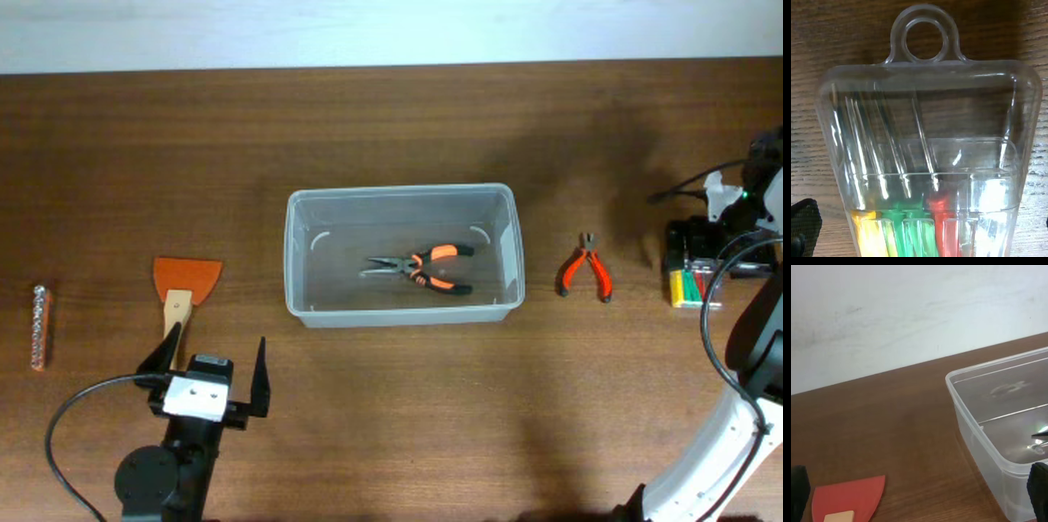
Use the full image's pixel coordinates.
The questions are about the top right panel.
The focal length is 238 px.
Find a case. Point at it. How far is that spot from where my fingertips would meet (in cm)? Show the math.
Where the fingertips would meet: at (932, 211), depth ~ 9.5 cm
Case: at (928, 119), depth ~ 9.5 cm
Ahead = object depth - fingertip depth = 9.5 - 9.5 = 0.0 cm
Right of the fingertips ~ -0.1 cm
Down from the fingertips ~ -3.7 cm
Straight-line distance = sqrt(ahead**2 + right**2 + down**2) = sqrt(0.0**2 + (-0.1)**2 + (-3.7)**2) = 3.7 cm
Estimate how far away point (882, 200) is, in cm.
9.9
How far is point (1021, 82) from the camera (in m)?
0.088
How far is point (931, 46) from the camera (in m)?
0.084
